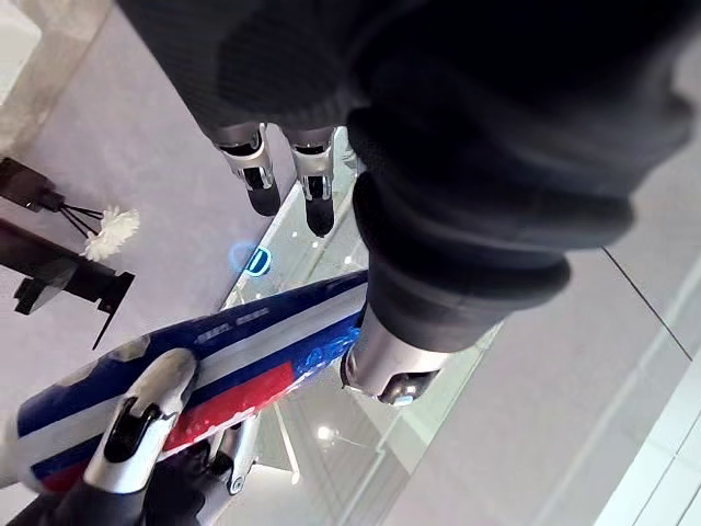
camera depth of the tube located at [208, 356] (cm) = 13.1
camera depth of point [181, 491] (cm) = 18.4
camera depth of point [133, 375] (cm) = 11.8
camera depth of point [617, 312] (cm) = 72.9
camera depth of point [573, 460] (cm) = 73.0
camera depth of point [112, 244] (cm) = 46.4
